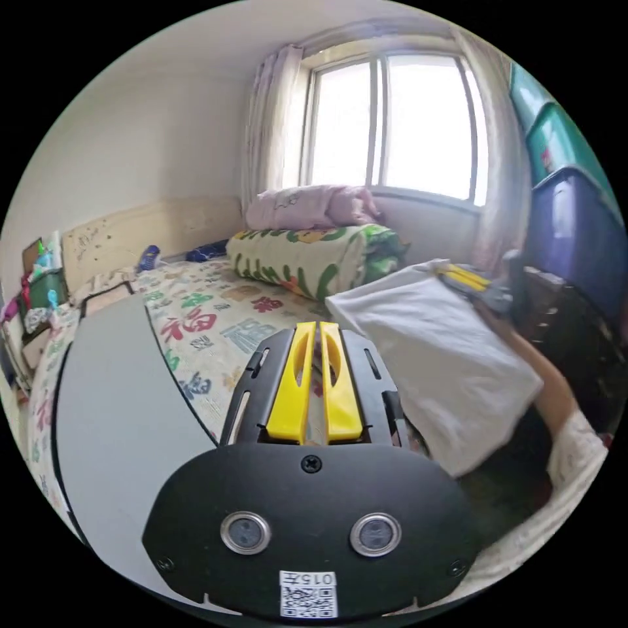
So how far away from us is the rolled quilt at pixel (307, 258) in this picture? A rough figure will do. About 0.93 meters.
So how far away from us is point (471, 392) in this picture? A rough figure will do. About 0.25 meters.
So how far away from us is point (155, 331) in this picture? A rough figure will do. About 0.69 meters.
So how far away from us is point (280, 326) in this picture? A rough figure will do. About 0.83 meters.
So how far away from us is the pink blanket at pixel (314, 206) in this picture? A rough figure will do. About 0.98 meters.
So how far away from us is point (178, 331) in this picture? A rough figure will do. About 0.71 meters.
